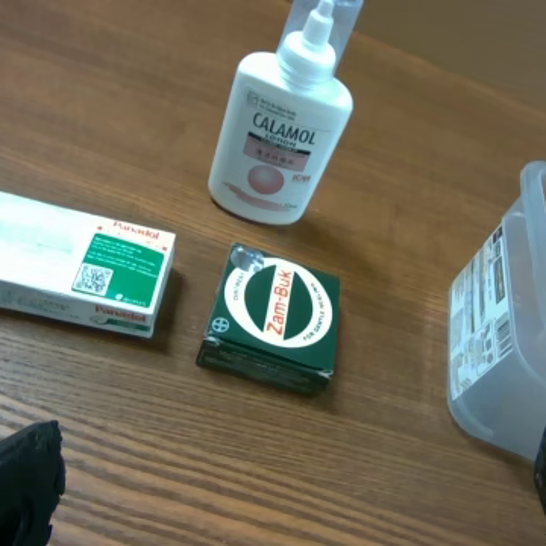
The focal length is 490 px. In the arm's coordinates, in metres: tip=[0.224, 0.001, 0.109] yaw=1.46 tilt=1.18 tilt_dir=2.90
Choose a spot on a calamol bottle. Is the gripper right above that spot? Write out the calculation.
Calamol bottle: at (290, 103)
Spot straight below the gripper: below the picture
Offset right in the picture ≈ 0.005 m
Offset up in the picture ≈ 0.186 m
Picture right, in the arm's axes = (cos(yaw), sin(yaw)) = (cos(1.46), sin(1.46)) = (0.111, 0.994)
Picture up, in the arm's axes = (-sin(yaw), cos(yaw)) = (-0.994, 0.111)
Move = offset right × picture right + offset up × picture up = 0.005 × (0.111, 0.994) + 0.186 × (-0.994, 0.111) = (-0.184, 0.026) m
Target = tip + move = (0.224, 0.001) + (-0.184, 0.026) = (0.040, 0.027) m
Distance to move = √((-0.184)² + 0.026²) = 0.186 m
Lined up (within 0.02 m)? 0.186 ≥ 0.02, so no
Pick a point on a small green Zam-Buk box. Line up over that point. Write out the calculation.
Small green Zam-Buk box: at (269, 335)
Spot straight below the gripper: below the picture
Offset right in the picture ≈ 0.017 m
Offset up in the picture ≈ 0.089 m
Picture right, in the arm's axes = (cos(yaw), sin(yaw)) = (cos(1.46), sin(1.46)) = (0.111, 0.994)
Picture up, in the arm's axes = (-sin(yaw), cos(yaw)) = (-0.994, 0.111)
Move = offset right × picture right + offset up × picture up = 0.017 × (0.111, 0.994) + 0.089 × (-0.994, 0.111) = (-0.087, 0.027) m
Target = tip + move = (0.224, 0.001) + (-0.087, 0.027) = (0.137, 0.028) m
Distance to move = √((-0.087)² + 0.027²) = 0.091 m
Lined up to begin with (within 0.02 m)? 0.091 ≥ 0.02, so no
